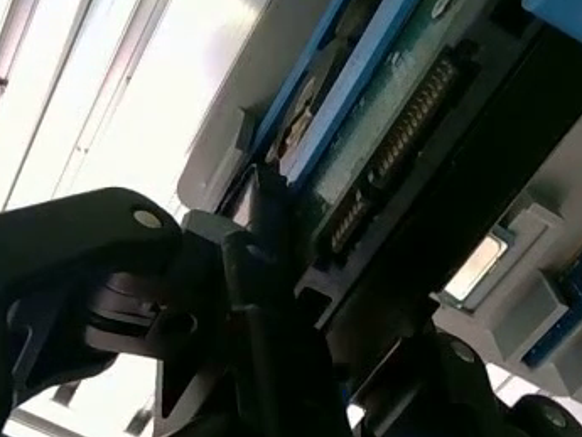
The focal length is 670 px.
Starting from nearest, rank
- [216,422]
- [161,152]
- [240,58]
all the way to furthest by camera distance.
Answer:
[216,422], [240,58], [161,152]

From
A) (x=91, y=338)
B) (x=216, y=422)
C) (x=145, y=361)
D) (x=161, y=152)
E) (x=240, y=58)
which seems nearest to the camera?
(x=216, y=422)

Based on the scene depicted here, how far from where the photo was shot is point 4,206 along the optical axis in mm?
283

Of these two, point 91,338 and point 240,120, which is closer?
point 91,338

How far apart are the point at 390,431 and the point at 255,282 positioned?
3.8cm

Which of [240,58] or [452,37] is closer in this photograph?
[452,37]

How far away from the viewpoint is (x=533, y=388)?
0.317 meters

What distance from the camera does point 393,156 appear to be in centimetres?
10.9

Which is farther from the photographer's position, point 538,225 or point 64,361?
point 538,225

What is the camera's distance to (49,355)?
9.7cm

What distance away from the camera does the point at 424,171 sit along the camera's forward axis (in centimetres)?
10.4

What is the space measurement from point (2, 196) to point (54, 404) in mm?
115

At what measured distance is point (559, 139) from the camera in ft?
0.326

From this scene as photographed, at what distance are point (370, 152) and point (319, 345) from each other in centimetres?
3.7

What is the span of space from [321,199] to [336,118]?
0.074 feet

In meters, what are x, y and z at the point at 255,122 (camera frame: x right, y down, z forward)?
(-0.013, -0.036, 0.255)

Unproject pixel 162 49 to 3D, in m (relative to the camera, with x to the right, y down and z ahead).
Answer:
(-0.047, -0.062, 0.252)

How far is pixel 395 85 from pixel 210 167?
143 mm

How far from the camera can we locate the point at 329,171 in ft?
0.459

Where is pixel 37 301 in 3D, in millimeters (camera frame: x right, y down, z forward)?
(-35, 11, 91)

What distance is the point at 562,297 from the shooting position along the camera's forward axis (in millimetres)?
271

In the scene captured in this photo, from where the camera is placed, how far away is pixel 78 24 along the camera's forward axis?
249 millimetres

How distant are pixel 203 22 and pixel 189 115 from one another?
35 mm
